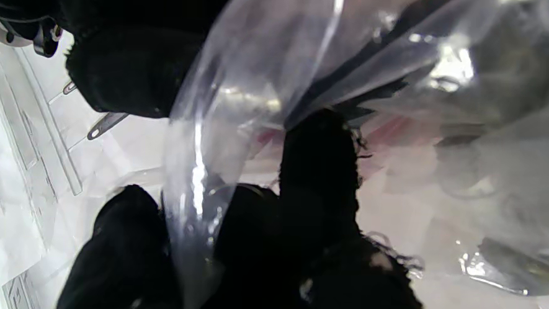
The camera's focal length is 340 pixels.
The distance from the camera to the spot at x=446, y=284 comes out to 464 millimeters.
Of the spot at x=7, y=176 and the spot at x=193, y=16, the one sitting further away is the spot at x=7, y=176.
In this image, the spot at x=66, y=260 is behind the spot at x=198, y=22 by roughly 416 millimeters.
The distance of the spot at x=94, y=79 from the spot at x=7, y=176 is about 671 millimeters.
